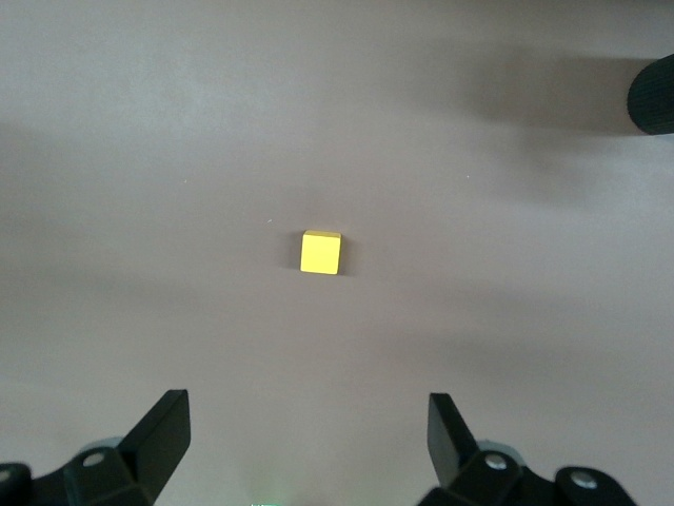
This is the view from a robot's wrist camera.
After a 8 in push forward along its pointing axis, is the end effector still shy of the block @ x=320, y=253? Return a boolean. True
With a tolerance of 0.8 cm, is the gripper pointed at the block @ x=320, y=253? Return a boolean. False
